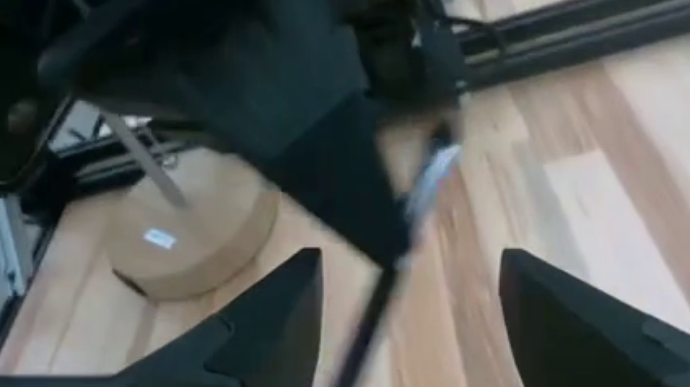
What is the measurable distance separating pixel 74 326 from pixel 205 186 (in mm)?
151

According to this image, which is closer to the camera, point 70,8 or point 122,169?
point 70,8

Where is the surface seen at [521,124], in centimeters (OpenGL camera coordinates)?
(14.3, 5.6, -42.2)

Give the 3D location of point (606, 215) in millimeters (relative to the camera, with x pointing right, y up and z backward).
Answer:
(173, -15, -345)

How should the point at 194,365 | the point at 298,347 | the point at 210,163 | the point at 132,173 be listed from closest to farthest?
the point at 194,365
the point at 298,347
the point at 210,163
the point at 132,173

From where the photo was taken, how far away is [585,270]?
1.063ft

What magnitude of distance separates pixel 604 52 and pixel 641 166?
0.134 metres

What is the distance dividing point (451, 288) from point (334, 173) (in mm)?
247

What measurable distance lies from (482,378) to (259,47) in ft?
0.822

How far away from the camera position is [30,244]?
50.1cm

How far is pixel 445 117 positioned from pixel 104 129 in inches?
14.95

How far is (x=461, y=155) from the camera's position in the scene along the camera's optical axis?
1.385ft

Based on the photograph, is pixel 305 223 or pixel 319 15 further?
pixel 305 223

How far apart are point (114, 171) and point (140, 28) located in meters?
0.459

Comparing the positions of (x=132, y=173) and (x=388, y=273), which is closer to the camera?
(x=388, y=273)

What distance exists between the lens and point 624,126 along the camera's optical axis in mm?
389

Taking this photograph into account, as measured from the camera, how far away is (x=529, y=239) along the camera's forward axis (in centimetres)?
35.1

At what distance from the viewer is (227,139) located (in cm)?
12.0

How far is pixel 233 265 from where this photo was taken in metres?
0.405

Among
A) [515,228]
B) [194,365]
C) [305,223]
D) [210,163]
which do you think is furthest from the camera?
[210,163]

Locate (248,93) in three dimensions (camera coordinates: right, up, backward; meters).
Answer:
(-0.021, 0.022, -0.118)

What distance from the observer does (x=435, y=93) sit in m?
0.455

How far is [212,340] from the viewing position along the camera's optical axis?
6.8cm
